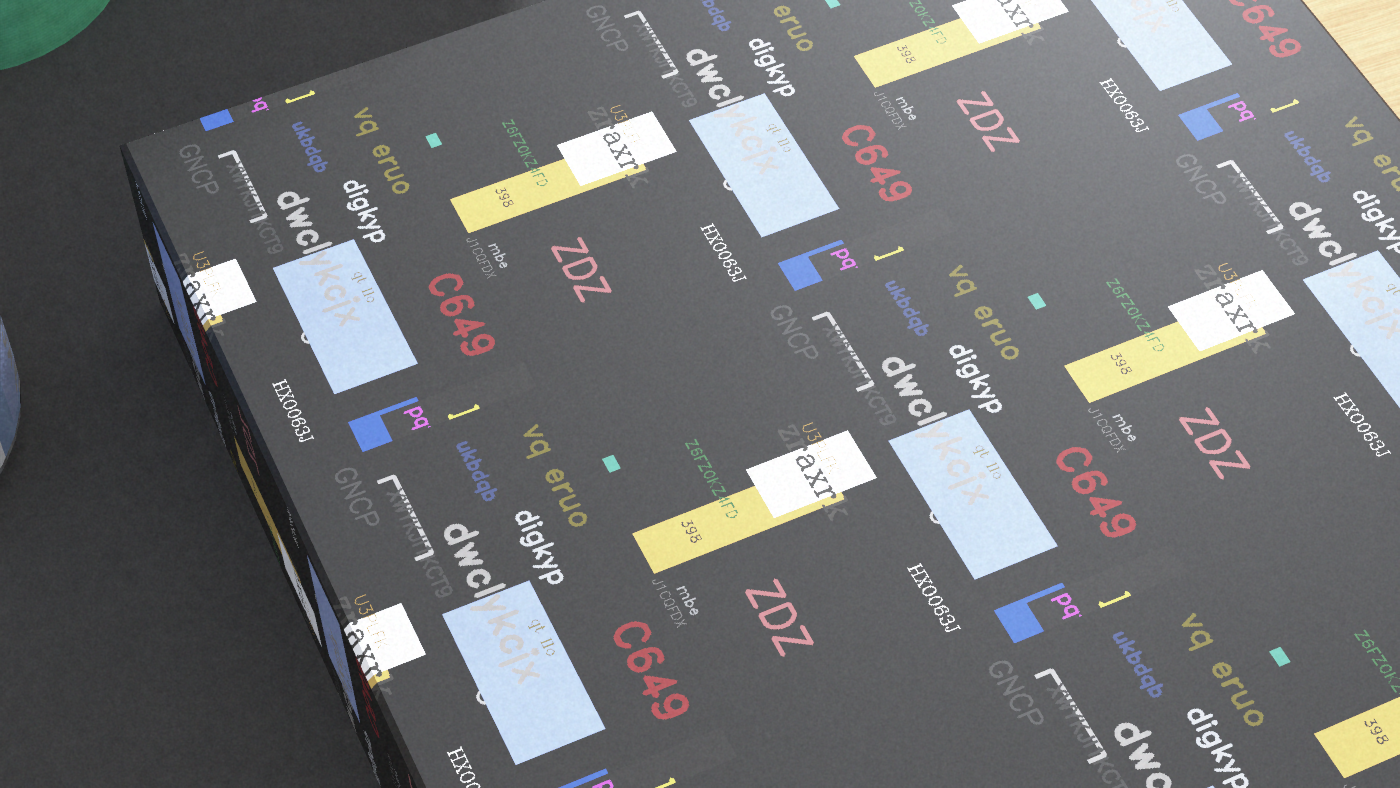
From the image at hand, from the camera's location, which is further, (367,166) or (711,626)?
(367,166)

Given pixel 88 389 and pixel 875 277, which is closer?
pixel 875 277

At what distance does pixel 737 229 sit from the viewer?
1.255 feet

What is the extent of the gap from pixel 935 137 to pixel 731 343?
1.66 inches

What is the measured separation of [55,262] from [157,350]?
0.022 meters

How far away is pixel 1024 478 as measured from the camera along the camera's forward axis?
358 mm

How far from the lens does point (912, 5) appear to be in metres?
0.405

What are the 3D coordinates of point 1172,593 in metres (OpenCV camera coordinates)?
(0.054, 0.023, 0.348)

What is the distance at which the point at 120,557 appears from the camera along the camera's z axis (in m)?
0.395

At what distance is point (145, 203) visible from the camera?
0.389 m

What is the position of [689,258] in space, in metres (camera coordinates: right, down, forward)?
(-0.001, -0.017, 0.380)

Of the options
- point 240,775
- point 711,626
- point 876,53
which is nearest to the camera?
point 711,626

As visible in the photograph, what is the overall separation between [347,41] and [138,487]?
0.083 meters

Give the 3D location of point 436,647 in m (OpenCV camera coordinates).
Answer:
(-0.030, 0.029, 0.346)

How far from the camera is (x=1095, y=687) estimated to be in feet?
1.118

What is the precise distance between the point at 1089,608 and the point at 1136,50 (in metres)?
0.087

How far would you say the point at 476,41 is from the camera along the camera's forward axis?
40.3cm

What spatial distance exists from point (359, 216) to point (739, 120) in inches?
1.98

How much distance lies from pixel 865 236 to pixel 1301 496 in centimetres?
6.4

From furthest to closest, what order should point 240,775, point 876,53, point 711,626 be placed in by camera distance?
point 876,53
point 240,775
point 711,626

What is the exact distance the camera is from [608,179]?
0.388 metres

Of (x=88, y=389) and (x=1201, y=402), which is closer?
(x=1201, y=402)

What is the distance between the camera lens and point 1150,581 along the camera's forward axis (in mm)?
349
